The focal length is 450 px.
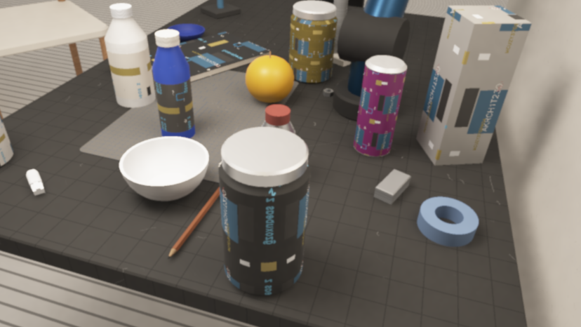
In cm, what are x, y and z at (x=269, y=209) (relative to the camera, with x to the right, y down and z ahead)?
(-1.7, 3.7, 36.3)

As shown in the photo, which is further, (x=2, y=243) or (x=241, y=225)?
(x=2, y=243)

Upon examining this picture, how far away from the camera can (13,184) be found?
1.808 feet

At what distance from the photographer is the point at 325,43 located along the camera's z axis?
781mm

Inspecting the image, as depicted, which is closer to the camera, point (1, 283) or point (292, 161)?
point (292, 161)

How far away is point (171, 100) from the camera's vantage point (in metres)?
0.608

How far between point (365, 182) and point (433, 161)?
0.113 m

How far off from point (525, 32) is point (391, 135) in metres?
0.200

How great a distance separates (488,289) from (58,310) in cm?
106.0

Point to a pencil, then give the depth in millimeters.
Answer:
[194,223], 497 millimeters

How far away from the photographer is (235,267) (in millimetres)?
415

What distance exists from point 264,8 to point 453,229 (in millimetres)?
906

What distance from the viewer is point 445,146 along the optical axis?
23.96 inches

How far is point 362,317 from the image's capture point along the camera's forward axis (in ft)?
1.362

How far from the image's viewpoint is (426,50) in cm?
99.8

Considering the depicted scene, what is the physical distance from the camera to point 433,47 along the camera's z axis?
101.8 cm

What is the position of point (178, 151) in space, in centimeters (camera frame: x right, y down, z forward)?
(-14.5, -1.6, 57.7)

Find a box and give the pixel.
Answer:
[470,82]

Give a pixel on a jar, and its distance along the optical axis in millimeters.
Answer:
(312, 41), 773 millimeters

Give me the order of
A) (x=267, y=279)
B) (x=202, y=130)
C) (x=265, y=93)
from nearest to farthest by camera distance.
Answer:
(x=267, y=279) → (x=202, y=130) → (x=265, y=93)

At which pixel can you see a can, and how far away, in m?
[379, 105], 0.585 m
